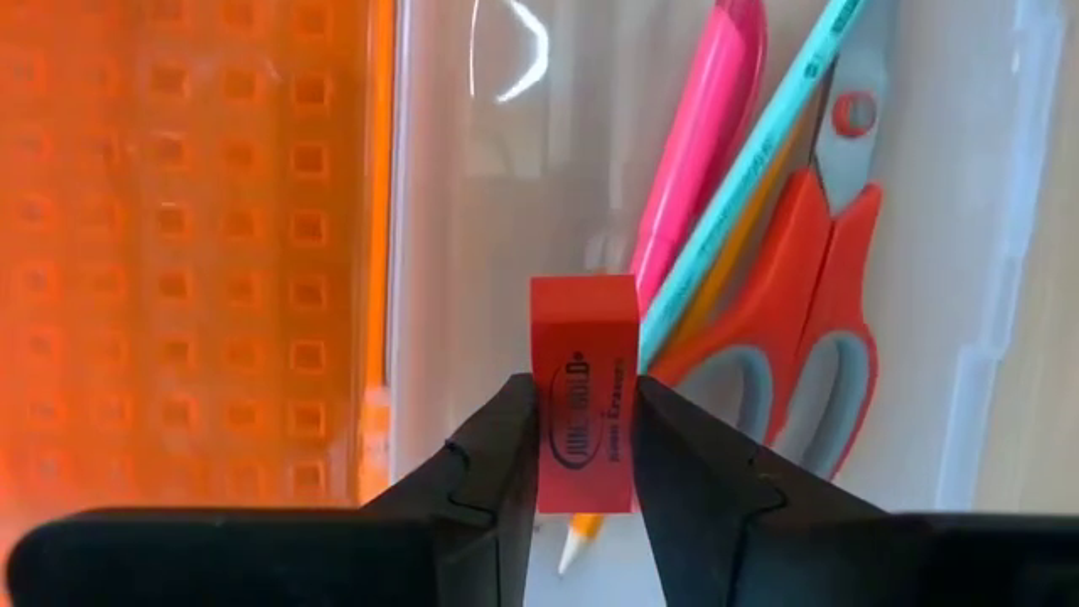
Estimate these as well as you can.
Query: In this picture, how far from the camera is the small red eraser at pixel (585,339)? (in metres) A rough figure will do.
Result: 0.09 metres.
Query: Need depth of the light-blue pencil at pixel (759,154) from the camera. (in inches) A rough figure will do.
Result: 5 inches.
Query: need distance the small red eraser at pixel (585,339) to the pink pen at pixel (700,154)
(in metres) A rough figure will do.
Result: 0.06 metres.
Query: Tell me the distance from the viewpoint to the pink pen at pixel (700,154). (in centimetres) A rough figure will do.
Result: 13 centimetres.
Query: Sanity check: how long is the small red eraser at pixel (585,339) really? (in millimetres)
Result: 47 millimetres.
